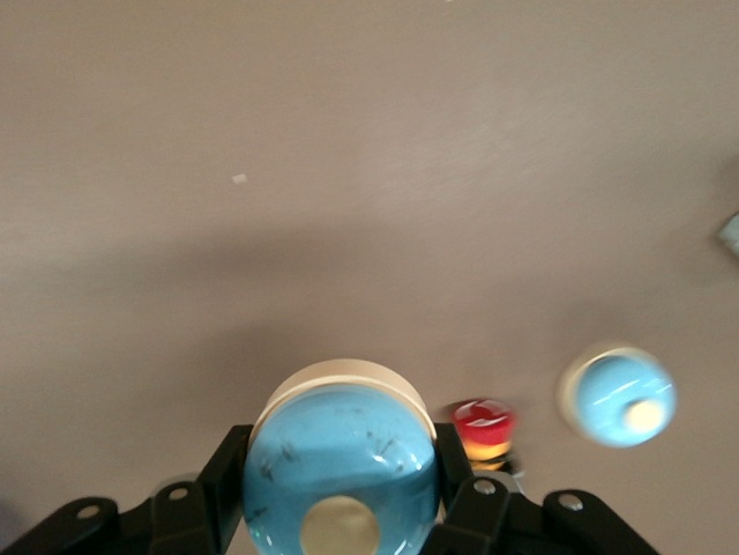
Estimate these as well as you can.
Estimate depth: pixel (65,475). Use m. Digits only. 0.301
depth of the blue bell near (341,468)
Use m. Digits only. 0.115
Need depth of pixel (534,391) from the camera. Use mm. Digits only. 304
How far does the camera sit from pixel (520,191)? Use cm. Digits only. 28.2
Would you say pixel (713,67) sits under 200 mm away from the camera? Nope
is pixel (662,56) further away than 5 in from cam Yep
